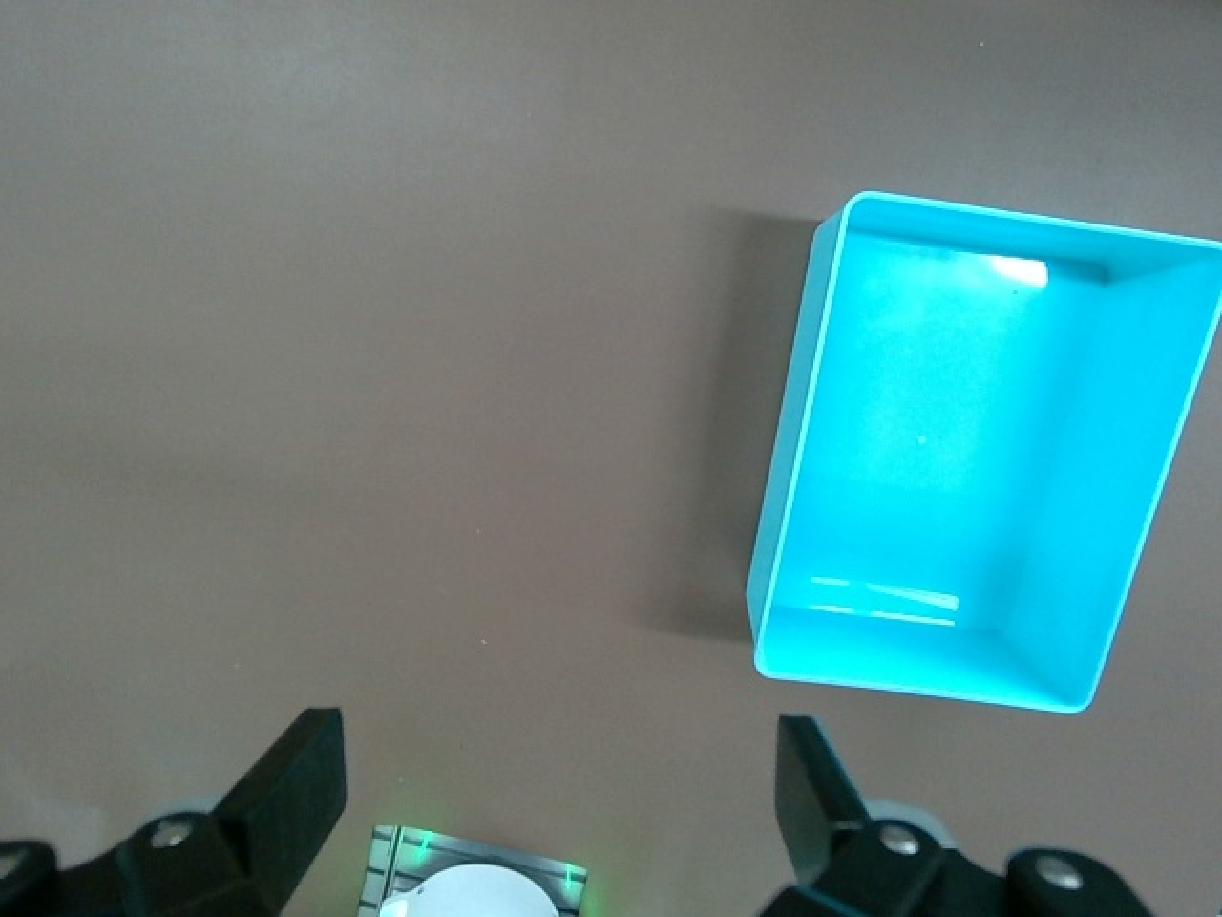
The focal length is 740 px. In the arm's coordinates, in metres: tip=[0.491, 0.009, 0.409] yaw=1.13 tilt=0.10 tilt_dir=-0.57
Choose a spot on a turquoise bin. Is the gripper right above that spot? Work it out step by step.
Turquoise bin: pixel (795, 478)
Going straight down, the gripper lands at: (603, 421)
Gap right in the image: about 0.120 m
Gap up in the image: about -0.018 m
Image right, in the arm's axes = (cos(yaw), sin(yaw)) = (cos(1.13), sin(1.13)) = (0.427, 0.904)
Image up, in the arm's axes = (-sin(yaw), cos(yaw)) = (-0.904, 0.427)
Move = gap right * image right + gap up * image up = 0.120 * (0.427, 0.904) + (-0.018) * (-0.904, 0.427) = (0.068, 0.101) m
Goal = tip + move = (0.491, 0.009) + (0.068, 0.101) = (0.559, 0.110) m
Distance to move = sqrt(0.068^2 + 0.101^2) = 0.122 m
Lined up (within 0.02 m)? 0.122 >= 0.02, so no
